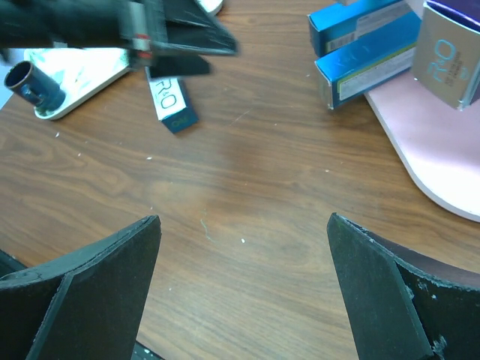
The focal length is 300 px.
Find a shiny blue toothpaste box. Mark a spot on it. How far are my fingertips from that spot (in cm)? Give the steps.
Where the fingertips would meet: pixel (243, 220), depth ≈ 14.9 cm
Shiny blue toothpaste box: pixel (369, 61), depth ≈ 33.7 cm
Forward = object depth − fingertip depth = 33.7 − 14.9 = 18.8 cm
Right of the fingertips ≈ 14.4 cm
Down from the fingertips ≈ -15.9 cm
Distance = √(forward² + right² + down²) = √(18.8² + 14.4² + (-15.9)²) = 28.5 cm
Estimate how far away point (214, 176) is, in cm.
42.5
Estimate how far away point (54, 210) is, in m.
0.48
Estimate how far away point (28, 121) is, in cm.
60.8
